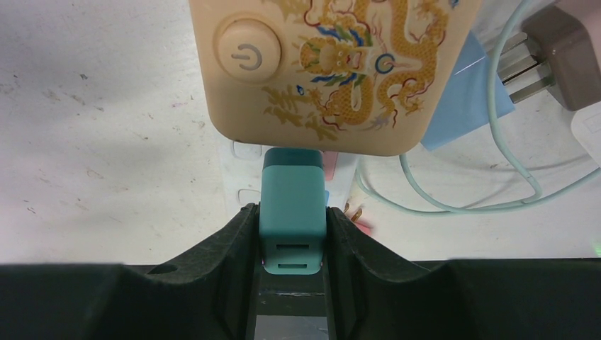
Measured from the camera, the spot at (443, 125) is 5.7in away.
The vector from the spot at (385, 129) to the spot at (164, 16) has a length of 5.2in.
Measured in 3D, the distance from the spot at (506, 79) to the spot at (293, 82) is 4.6in.
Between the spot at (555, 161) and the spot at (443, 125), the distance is 3.8in.
